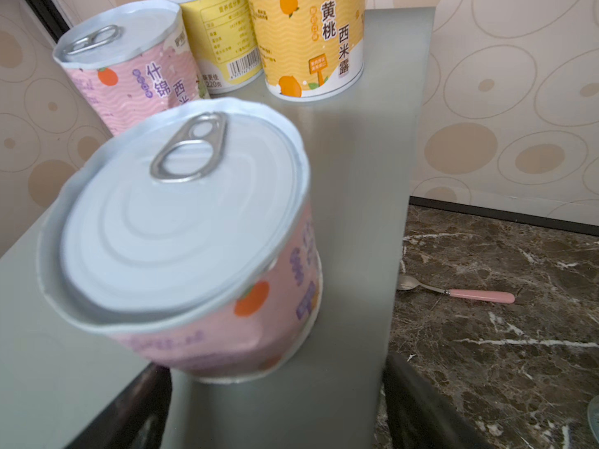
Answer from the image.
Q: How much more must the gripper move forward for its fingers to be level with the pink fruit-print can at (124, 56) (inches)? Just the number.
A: 3.9
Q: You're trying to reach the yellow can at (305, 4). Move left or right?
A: right
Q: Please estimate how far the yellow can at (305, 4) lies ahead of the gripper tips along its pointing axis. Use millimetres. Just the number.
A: 121
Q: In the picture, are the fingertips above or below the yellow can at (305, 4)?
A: below
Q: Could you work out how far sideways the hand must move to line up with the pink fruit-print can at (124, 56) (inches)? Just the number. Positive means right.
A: -2.9
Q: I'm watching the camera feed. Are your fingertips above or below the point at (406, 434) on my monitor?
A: above
